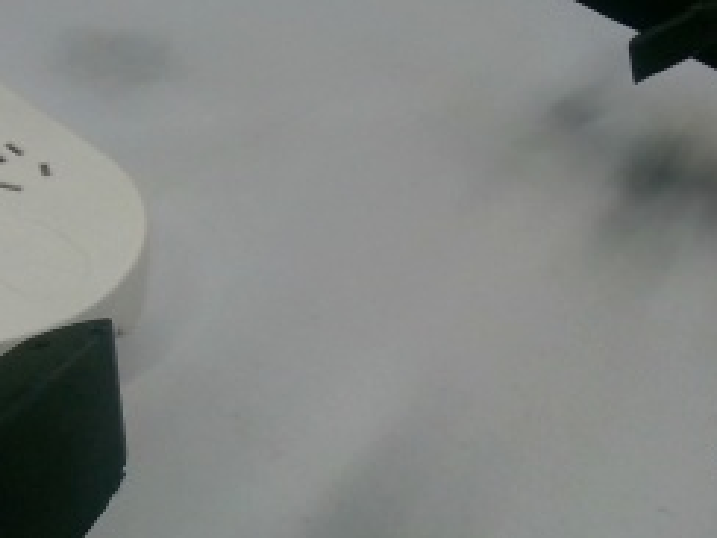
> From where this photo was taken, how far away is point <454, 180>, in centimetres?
~32.5 centimetres.
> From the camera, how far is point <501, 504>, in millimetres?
~206 millimetres.
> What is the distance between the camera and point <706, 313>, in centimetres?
~30.4 centimetres.
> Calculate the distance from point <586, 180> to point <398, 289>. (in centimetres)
~15.8 centimetres.
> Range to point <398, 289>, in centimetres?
~26.2 centimetres.
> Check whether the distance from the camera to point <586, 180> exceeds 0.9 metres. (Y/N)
N.
